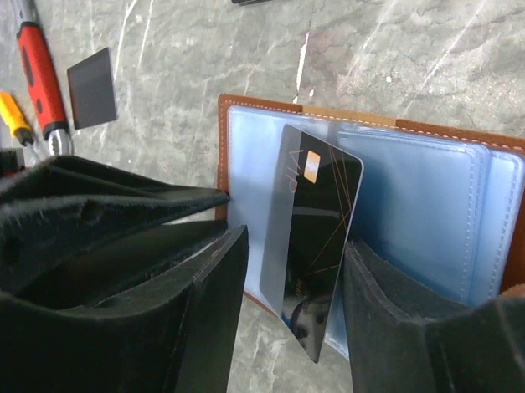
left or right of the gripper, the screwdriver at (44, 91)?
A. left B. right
A. left
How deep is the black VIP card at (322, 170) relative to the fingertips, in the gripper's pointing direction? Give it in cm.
1.1 centimeters.
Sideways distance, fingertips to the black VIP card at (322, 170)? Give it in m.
0.012 meters to the right.
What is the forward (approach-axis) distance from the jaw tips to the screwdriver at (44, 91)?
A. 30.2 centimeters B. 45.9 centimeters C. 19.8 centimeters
C. 19.8 centimeters
